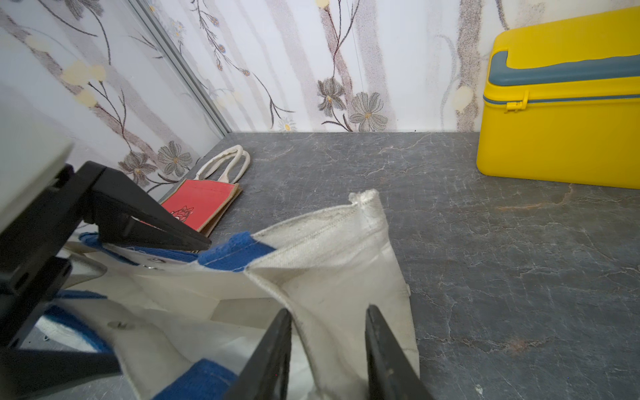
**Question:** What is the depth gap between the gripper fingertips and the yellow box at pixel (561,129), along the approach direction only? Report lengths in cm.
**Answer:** It's 22.0 centimeters.

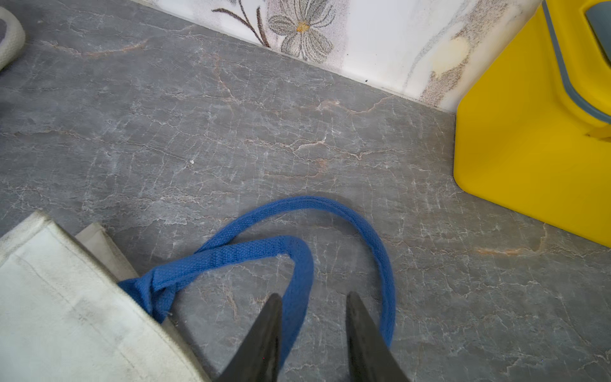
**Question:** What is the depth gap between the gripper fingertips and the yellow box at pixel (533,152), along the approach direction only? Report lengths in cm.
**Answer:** It's 11.4 centimeters.

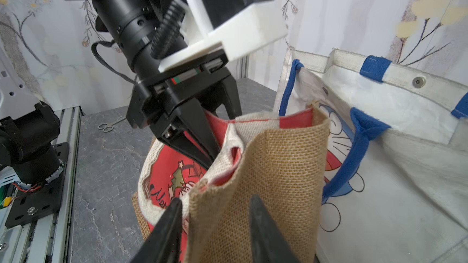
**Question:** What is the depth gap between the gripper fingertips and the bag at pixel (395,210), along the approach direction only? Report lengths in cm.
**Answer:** It's 6.1 centimeters.

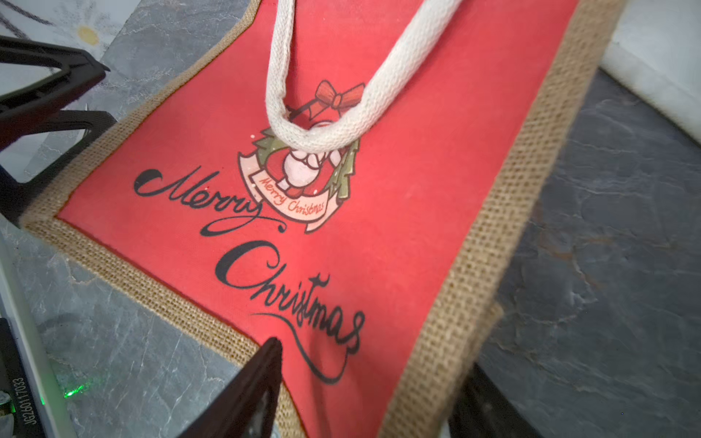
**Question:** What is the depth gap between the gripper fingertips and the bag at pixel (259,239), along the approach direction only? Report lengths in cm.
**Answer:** It's 5.7 centimeters.

